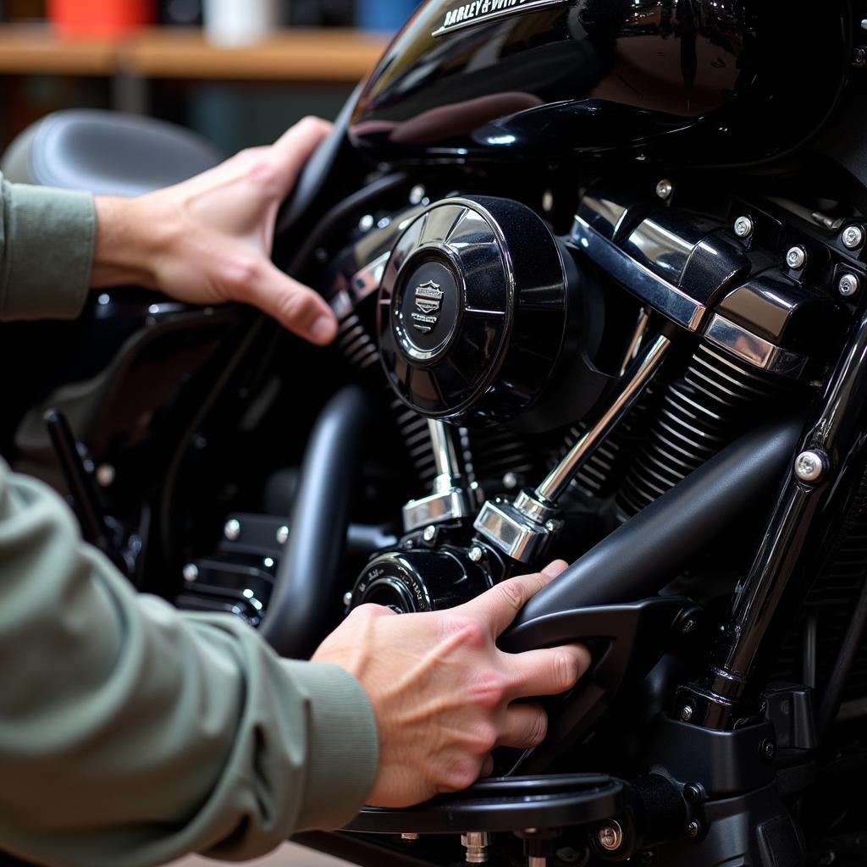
Q1. Who's farther from the camera here, the chrome pushrod tube seen at (604, 422) or the olive green fabric cuff seen at (336, 745)?
A1. The chrome pushrod tube

Q2. Who's farther from the camera here, the surface at (369, 709) or the surface at (198, 480)?
A2. The surface at (198, 480)

Q3. Who's farther from the camera here, the chrome air cleaner cover seen at (473, 310) or the surface at (119, 460)?
A3. The surface at (119, 460)

